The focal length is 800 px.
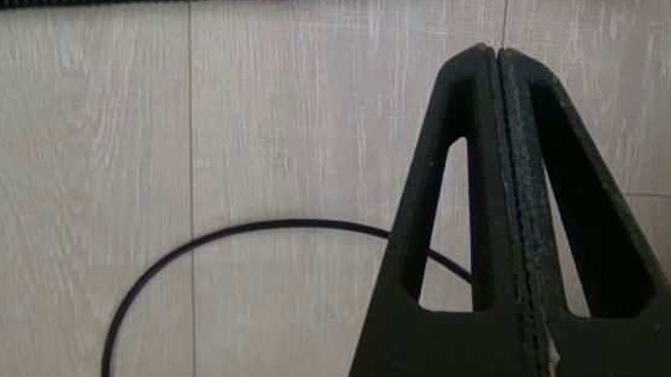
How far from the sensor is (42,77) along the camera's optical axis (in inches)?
19.16

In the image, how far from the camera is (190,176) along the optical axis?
50.1cm

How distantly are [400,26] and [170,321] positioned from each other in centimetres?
24.7

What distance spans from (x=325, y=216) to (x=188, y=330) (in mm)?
123

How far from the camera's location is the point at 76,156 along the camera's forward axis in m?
0.503

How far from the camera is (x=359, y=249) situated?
511 millimetres

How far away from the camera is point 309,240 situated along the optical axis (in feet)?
1.678

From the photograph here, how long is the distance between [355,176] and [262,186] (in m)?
0.058

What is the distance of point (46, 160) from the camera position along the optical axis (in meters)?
0.505

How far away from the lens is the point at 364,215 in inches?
19.79

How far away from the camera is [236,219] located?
510 mm

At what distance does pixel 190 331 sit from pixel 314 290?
0.285 feet

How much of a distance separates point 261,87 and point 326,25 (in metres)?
0.054

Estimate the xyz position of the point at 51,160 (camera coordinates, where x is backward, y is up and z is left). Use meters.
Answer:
(-0.505, 0.018, 0.171)

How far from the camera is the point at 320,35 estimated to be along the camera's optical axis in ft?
1.517

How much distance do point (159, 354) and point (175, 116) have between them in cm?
16.7

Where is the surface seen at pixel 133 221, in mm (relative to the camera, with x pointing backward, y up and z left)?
(-515, -19, 124)

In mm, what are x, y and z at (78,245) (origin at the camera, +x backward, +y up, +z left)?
(-524, -35, 159)
